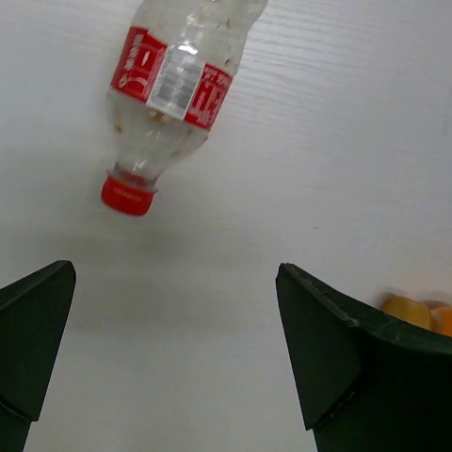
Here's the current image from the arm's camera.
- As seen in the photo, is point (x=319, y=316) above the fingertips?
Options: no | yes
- no
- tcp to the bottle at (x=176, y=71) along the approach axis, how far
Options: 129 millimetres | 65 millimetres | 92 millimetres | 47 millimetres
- 92 millimetres
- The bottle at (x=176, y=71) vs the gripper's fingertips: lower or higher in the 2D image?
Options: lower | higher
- higher
